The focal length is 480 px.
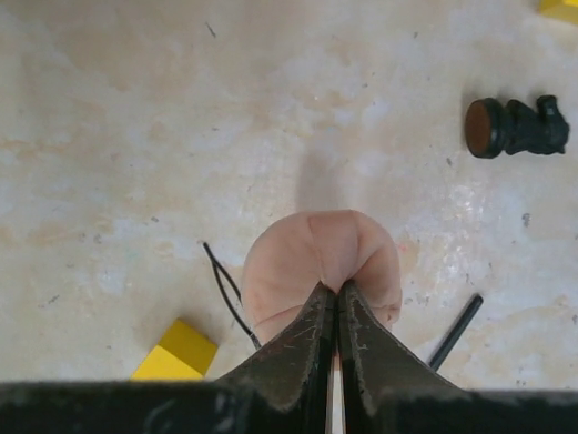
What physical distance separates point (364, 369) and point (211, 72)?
0.158 m

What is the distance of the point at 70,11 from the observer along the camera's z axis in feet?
0.678

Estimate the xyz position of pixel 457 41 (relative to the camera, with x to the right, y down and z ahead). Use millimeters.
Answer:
(69, -72, 190)

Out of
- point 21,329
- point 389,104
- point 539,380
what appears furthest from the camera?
point 21,329

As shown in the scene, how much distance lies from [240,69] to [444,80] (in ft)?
0.279

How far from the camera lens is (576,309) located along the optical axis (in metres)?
0.210

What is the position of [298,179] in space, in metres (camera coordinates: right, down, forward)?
(0.005, -0.016, 0.211)

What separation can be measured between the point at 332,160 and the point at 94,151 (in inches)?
4.04

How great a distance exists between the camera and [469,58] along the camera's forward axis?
7.52 inches

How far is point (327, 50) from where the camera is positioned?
0.198 metres

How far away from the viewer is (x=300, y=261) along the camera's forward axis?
0.187 meters

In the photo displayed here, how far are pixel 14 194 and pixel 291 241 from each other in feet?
0.428

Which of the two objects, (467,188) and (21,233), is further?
(21,233)

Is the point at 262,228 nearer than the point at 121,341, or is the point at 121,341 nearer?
the point at 262,228

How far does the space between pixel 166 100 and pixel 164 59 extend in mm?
17

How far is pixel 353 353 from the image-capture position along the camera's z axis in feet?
0.287

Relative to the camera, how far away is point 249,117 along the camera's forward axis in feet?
0.681

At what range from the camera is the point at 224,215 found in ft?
0.719

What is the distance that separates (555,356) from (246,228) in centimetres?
16.0

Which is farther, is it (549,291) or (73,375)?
(73,375)

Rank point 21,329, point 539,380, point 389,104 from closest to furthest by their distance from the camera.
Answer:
point 389,104
point 539,380
point 21,329

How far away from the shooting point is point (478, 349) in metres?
0.220

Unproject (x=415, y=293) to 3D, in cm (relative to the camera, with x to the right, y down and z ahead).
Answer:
(5.9, 3.6, 21.7)
